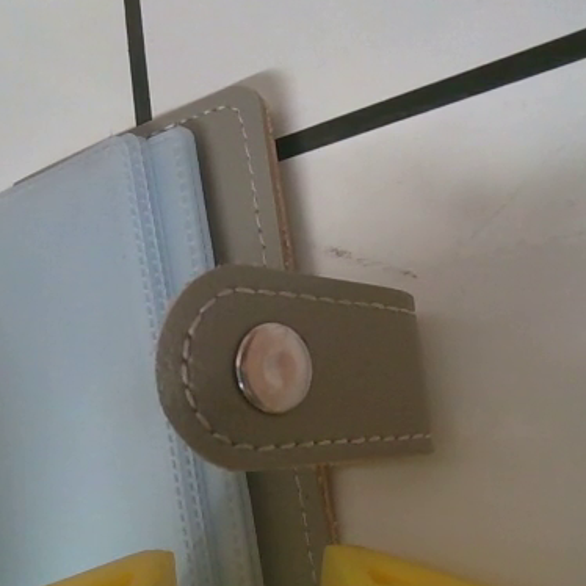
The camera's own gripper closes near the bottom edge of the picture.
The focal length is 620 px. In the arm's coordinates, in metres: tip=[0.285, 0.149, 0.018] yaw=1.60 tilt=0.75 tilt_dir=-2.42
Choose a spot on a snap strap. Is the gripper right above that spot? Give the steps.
Snap strap: pixel (293, 365)
Where the gripper would land: (256, 578)
Offset right in the image ≈ 0.021 m
Offset up in the image ≈ 0.029 m
Image right, in the arm's axes = (cos(yaw), sin(yaw)) = (cos(1.60), sin(1.60)) = (-0.029, 1.000)
Image up, in the arm's axes = (-sin(yaw), cos(yaw)) = (-1.000, -0.029)
Move = offset right * image right + offset up * image up = 0.021 * (-0.029, 1.000) + 0.029 * (-1.000, -0.029) = (-0.030, 0.020) m
Goal = tip + move = (0.285, 0.149) + (-0.030, 0.020) = (0.255, 0.169) m
Length of the move = sqrt((-0.030)^2 + 0.020^2) = 0.036 m
Lined up (within 0.02 m)? 0.036 >= 0.02, so no
